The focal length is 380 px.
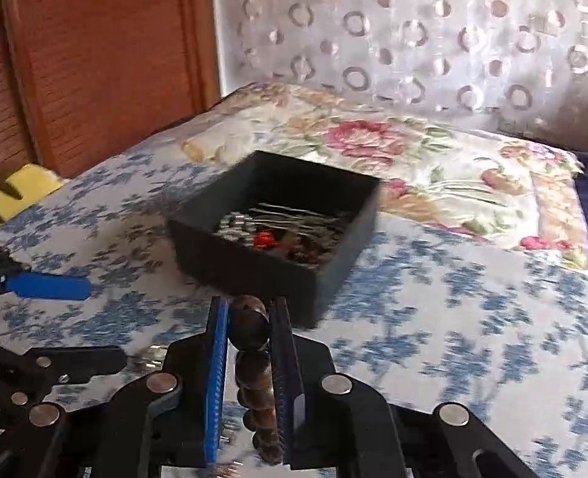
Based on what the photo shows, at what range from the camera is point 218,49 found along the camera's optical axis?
2.20m

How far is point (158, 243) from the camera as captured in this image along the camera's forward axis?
335mm

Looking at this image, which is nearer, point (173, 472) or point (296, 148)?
point (173, 472)

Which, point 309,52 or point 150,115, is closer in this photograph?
point 150,115

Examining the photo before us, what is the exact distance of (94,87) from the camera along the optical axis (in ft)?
3.07

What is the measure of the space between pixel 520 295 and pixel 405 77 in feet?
6.28

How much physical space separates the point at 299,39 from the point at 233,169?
2.00 m

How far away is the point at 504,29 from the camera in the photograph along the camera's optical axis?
1.51 m

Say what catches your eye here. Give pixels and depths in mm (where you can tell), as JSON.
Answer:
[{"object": "brown bead bracelet", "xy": [258, 381]}, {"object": "open black box", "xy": [272, 257], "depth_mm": 235}]

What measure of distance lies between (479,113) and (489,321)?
1949mm

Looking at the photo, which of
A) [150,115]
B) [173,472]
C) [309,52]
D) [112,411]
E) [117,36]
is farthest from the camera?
[309,52]

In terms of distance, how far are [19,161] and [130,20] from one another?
1.821ft

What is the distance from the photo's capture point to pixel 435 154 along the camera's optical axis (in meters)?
1.11

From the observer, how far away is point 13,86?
0.71 m

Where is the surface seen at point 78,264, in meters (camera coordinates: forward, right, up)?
(0.310, -0.196, -0.026)

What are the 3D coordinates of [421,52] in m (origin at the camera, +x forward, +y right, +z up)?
(1.780, 0.704, 0.972)

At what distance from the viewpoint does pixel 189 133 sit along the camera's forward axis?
1069mm

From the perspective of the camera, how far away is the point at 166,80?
120.9cm
